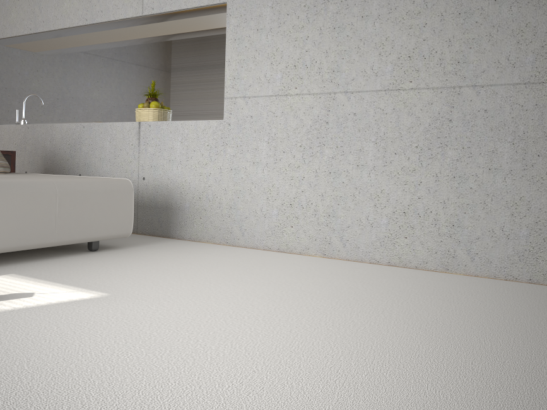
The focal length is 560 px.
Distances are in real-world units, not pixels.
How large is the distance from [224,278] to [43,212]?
1275 mm

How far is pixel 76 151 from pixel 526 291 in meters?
4.19

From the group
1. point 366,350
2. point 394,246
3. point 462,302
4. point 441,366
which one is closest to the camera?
point 441,366

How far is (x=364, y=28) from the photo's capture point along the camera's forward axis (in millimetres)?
3812

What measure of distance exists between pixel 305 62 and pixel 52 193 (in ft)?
6.49

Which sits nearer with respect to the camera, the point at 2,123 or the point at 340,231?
the point at 340,231

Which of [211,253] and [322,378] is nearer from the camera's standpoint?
[322,378]

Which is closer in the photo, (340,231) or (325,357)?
(325,357)

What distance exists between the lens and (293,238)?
4.19 m

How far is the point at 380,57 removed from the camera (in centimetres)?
376

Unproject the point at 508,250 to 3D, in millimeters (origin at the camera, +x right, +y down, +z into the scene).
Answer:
(1421, 275, 3398)

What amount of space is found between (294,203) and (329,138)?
1.81ft

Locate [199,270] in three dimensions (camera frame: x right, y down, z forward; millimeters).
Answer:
(-452, 398, 3414)

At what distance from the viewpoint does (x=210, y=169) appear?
458cm

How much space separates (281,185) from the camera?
4.22 metres

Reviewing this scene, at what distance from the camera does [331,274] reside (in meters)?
3.44

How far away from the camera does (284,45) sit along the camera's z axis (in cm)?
415

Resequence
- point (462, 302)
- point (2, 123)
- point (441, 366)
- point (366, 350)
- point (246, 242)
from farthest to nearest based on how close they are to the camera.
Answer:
point (2, 123) > point (246, 242) > point (462, 302) > point (366, 350) > point (441, 366)

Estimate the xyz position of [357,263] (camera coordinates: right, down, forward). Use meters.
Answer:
(0.57, 0.40, 3.82)

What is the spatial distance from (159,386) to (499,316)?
1.63 metres

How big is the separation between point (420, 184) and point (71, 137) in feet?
11.5

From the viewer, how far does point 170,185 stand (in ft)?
15.8

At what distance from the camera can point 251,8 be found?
14.1 ft
